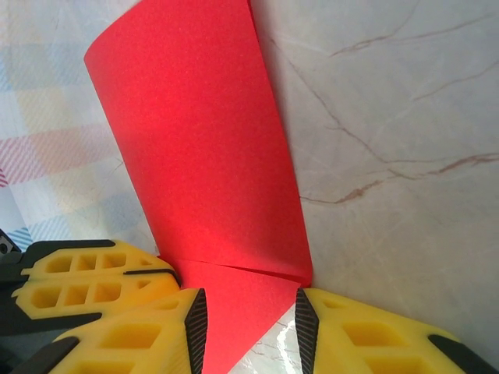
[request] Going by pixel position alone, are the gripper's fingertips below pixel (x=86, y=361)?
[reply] no
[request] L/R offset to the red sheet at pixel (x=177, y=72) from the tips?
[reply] 0.024 metres left
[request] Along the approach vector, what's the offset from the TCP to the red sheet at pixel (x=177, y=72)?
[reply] 0.040 metres
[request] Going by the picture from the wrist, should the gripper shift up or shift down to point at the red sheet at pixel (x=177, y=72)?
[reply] up
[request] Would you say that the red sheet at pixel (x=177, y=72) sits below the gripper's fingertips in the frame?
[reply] no
